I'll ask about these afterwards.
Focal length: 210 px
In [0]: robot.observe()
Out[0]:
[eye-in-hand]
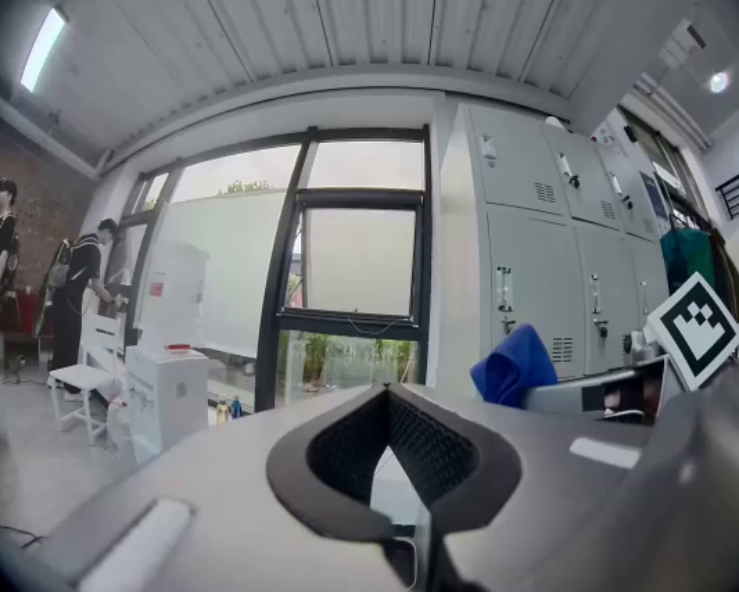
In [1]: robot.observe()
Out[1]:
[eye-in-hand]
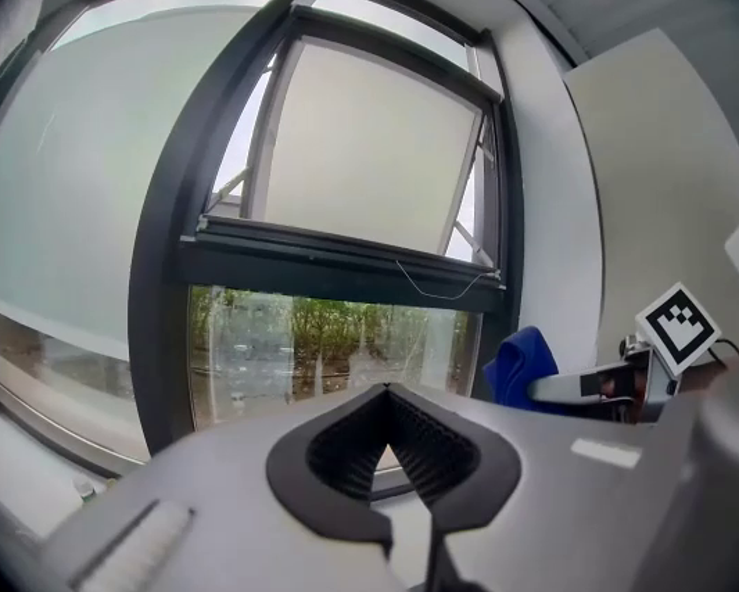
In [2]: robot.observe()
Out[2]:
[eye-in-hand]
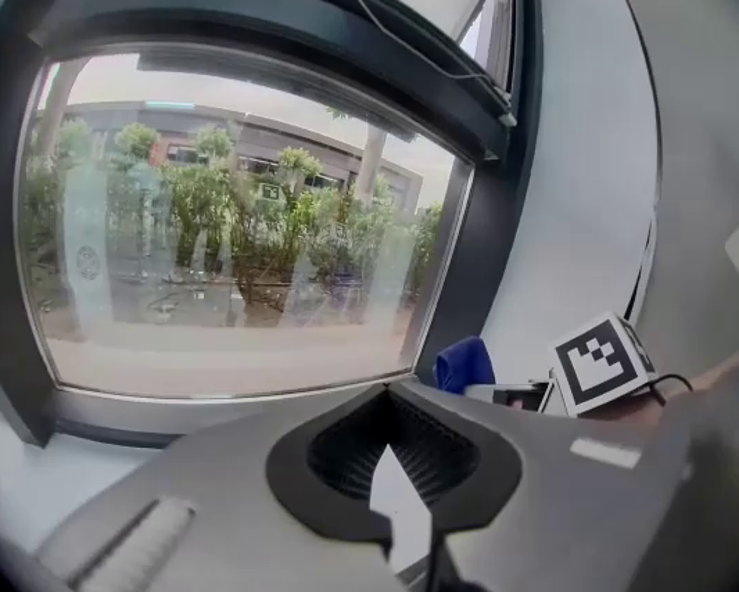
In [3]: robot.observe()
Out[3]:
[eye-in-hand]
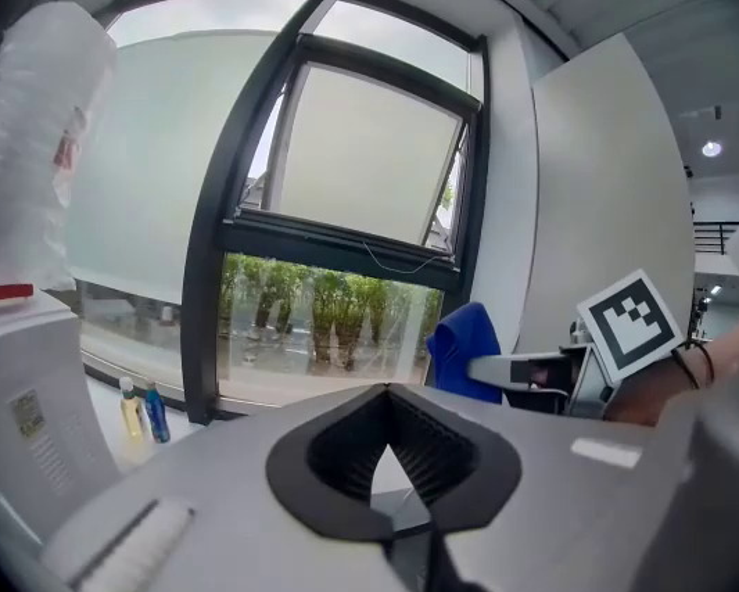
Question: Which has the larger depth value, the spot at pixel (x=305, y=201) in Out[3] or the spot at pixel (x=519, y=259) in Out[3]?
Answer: spot at pixel (x=305, y=201) in Out[3]

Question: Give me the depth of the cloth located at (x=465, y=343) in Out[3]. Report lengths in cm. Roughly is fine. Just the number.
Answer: 19

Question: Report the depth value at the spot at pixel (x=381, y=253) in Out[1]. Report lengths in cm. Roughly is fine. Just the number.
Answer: 45

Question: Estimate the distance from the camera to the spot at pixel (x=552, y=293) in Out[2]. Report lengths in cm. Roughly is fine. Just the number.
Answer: 31

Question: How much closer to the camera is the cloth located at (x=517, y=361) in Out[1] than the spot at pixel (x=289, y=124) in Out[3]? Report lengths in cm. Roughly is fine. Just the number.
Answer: 53

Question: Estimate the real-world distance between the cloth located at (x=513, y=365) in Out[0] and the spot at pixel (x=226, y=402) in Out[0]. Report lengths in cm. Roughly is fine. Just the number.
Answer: 147

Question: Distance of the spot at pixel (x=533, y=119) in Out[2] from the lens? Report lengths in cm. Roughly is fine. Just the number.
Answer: 28

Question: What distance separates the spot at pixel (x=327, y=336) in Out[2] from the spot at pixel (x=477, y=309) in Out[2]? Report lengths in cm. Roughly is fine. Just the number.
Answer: 34

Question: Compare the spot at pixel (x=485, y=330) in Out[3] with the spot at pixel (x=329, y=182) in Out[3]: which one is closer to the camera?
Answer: spot at pixel (x=485, y=330) in Out[3]

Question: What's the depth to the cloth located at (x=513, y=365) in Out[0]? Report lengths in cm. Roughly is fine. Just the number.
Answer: 15

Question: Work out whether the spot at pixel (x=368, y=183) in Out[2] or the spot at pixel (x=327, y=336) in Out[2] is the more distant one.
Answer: spot at pixel (x=327, y=336) in Out[2]

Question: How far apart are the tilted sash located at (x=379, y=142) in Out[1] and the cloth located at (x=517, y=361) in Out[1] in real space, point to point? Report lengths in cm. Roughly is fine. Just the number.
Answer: 75

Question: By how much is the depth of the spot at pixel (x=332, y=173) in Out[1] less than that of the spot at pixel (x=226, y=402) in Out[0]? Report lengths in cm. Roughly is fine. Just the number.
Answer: 47

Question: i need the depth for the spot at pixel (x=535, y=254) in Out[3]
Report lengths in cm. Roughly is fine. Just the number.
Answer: 49

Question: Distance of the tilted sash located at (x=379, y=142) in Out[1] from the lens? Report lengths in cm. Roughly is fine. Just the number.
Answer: 61

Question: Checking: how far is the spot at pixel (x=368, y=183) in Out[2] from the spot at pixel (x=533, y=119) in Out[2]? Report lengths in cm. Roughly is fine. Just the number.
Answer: 39

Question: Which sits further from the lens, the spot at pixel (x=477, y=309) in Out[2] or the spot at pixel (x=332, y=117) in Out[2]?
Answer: spot at pixel (x=477, y=309) in Out[2]

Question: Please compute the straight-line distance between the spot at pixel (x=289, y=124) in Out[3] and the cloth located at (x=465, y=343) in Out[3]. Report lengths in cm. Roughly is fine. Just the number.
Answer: 103

